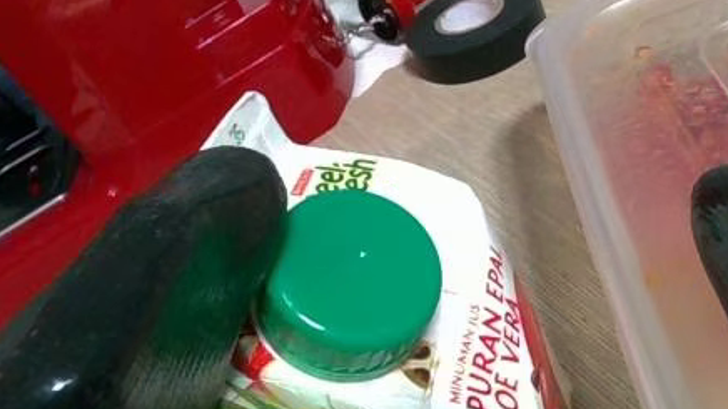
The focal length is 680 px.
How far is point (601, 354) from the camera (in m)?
0.17
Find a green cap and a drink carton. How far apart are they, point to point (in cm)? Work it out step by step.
Green cap: at (346, 281), depth ≈ 10.3 cm
Drink carton: at (476, 393), depth ≈ 11.0 cm
Offset across the image ≈ 2.8 cm
Depth offset = 11.0 − 10.3 = 0.7 cm
Straight-line distance = √(offset across the image² + depth offset²) = √(2.8² + 0.7²) = 2.9 cm
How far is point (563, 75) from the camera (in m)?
0.19
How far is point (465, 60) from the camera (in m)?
0.32
